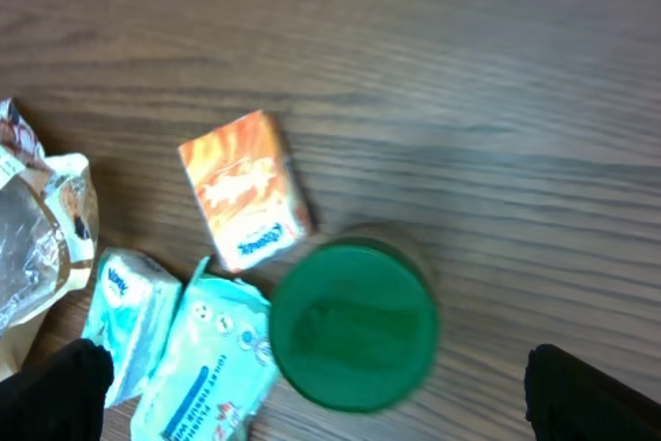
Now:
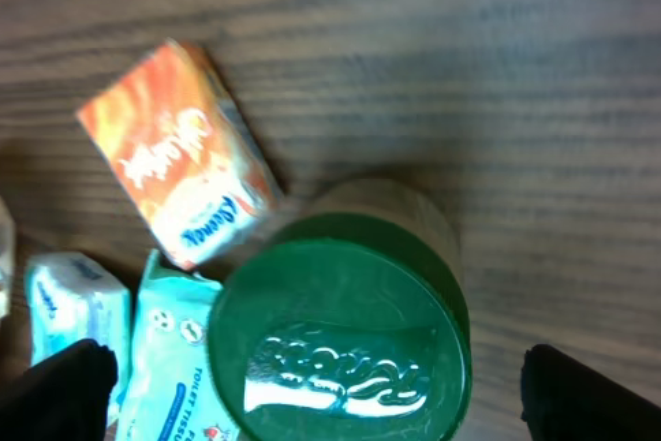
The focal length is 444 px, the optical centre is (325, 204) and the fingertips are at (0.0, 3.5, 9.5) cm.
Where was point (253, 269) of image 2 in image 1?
[300, 267]
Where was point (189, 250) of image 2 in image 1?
[239, 258]
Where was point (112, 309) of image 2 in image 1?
[167, 296]
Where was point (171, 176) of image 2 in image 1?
[240, 202]
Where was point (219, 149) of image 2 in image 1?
[279, 188]
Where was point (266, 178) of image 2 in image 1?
[307, 215]
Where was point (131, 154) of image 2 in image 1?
[214, 182]
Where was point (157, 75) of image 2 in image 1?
[245, 131]
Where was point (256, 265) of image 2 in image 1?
[303, 264]
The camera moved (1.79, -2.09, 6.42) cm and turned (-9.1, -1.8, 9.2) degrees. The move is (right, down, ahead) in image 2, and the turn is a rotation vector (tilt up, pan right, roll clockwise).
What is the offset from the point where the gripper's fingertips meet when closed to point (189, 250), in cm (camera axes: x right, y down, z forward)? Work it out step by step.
Match in image 1: (239, 258)
Lens distortion: small
With the camera's turn undone = (239, 258) rotated by (9.1, 1.8, -9.2) degrees = (258, 199)
Shift in x = 258 - 189 = 69 px
Pixels from centre = 258 - 325 = -67 px
Depth = (focal length * move right - pixels from centre * move ahead) / shift = (444 * 1.79 - (-67) * 6.42) / 69 = (794.76 - (-430.14)) / 69 = 1224.9 / 69 = 17.8 cm
Right of the camera = (x - centre x) * depth / focal length = (189 - 325) * 17.8 / 444 = -5.5 cm
Down from the camera = (y - centre y) * depth / focal length = (250 - 204) * 17.8 / 444 = 1.8 cm
From the fingertips = (right, down, depth) - fingertips = (-5.5, 1.8, 17.8) - (0.0, 3.5, 9.5) = (-5.5, -1.7, 8.3) cm
Between the fingers? no
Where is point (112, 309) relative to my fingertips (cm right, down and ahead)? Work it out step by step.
Match in image 1: (167, 296)
Lens distortion: small
With the camera's turn undone = (167, 296) rotated by (9.1, 1.8, -9.2) degrees = (197, 246)
Shift in x = 197 - 112 = 85 px
Pixels from centre = 197 - 325 = -128 px
Depth = (focal length * move right - pixels from centre * move ahead) / shift = (444 * 1.79 - (-128) * 6.42) / 85 = (794.76 - (-821.76)) / 85 = 1616.52 / 85 = 19.0 cm
Right of the camera = (x - centre x) * depth / focal length = (112 - 325) * 19.0 / 444 = -9.1 cm
Down from the camera = (y - centre y) * depth / focal length = (309 - 204) * 19.0 / 444 = 4.5 cm
From the fingertips = (right, down, depth) - fingertips = (-9.1, 4.5, 19.0) - (0.0, 3.5, 9.5) = (-9.1, 1.0, 9.5) cm
Between the fingers? no
